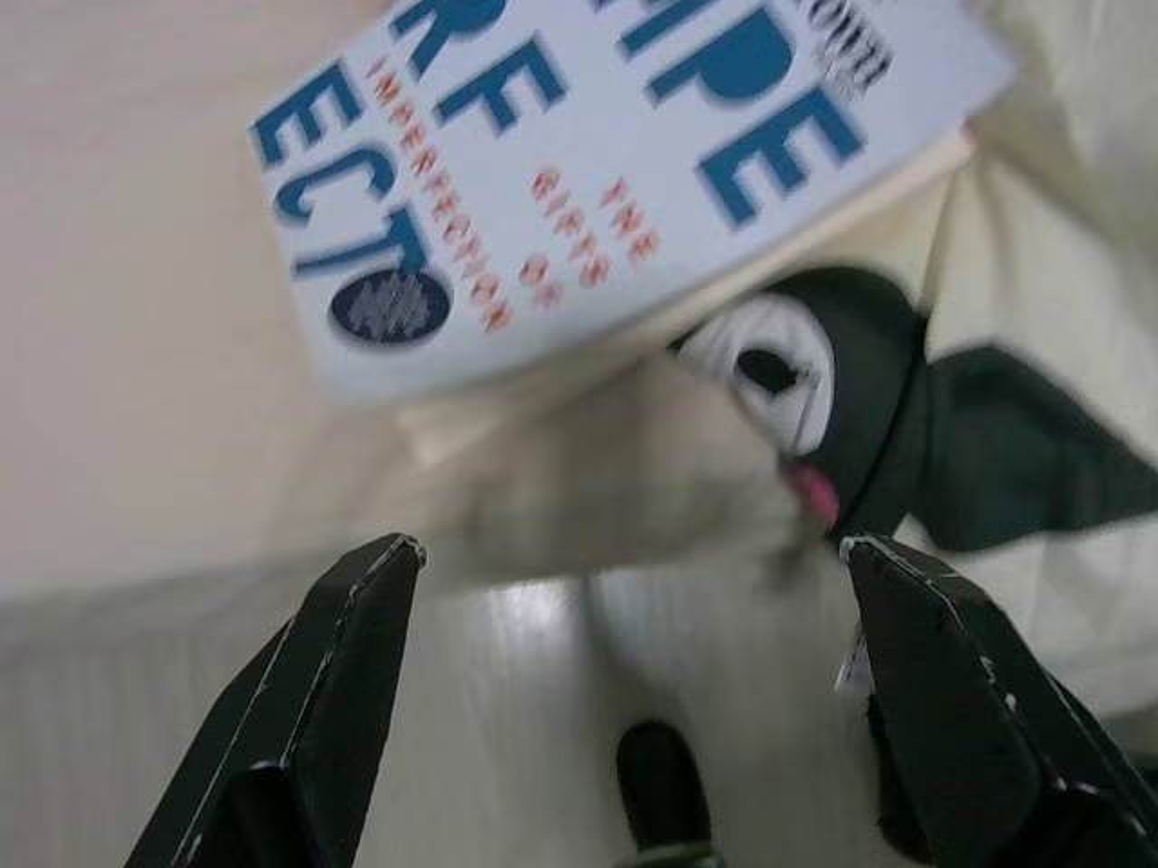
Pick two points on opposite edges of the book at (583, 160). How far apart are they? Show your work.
Actual size ≈ 18.2 cm
Endpoints: (279, 236), (1006, 56)
Apparent size = √((1006 − 279)² + (236 − 56)²) = 749 px
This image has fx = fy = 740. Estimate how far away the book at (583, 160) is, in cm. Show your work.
Distance from the camera = focal length × actual size / apparent size = 740 × 18.2 / 749 = 18.0 cm
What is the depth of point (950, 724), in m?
0.079
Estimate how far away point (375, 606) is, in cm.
8.9
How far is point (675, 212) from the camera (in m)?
0.185
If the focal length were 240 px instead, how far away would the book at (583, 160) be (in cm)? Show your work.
Distance from the camera = focal length × actual size / apparent size = 240 × 18.2 / 749 = 5.8 cm
